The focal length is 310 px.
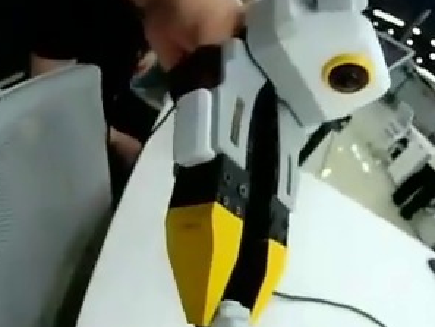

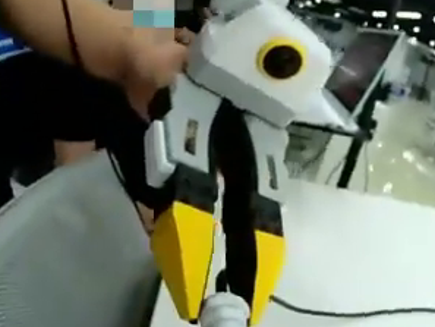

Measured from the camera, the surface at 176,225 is 12.8 centimeters away.
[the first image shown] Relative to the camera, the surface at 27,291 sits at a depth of 23.2 centimeters.
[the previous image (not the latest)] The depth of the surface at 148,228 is 38.0 centimeters.
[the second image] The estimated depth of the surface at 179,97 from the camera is 16.3 centimeters.
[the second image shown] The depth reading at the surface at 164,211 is 13.6 centimeters.
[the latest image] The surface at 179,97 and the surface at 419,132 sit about 521.8 centimeters from each other.
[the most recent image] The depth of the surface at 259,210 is 16.0 centimeters.
